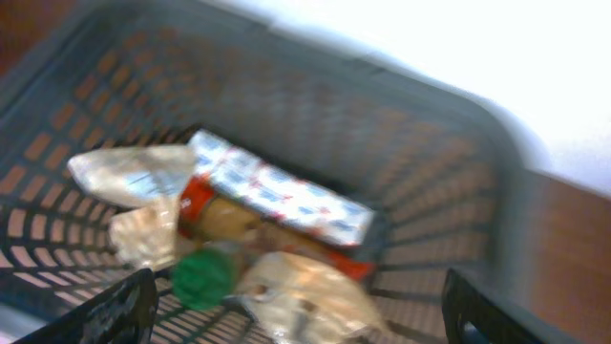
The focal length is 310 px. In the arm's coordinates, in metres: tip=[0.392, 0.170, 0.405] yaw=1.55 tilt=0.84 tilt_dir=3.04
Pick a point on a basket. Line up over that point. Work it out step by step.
Basket: pixel (431, 172)
Spot straight below the gripper: (280, 298)
Gap right in the image ≈ 0.161 m
Gap up in the image ≈ 0.132 m
Image right, in the arm's axes = (cos(yaw), sin(yaw)) = (cos(1.55), sin(1.55)) = (0.021, 1.000)
Image up, in the arm's axes = (-sin(yaw), cos(yaw)) = (-1.000, 0.021)
Move = gap right × image right + gap up × image up = 0.161 × (0.021, 1.000) + 0.132 × (-1.000, 0.021) = (-0.129, 0.164) m
Target = tip + move = (0.392, 0.170) + (-0.129, 0.164) = (0.263, 0.334) m
Length of the move = √((-0.129)² + 0.164²) = 0.209 m
Already lined up (within 0.02 m)? 0.209 ≥ 0.02, so no
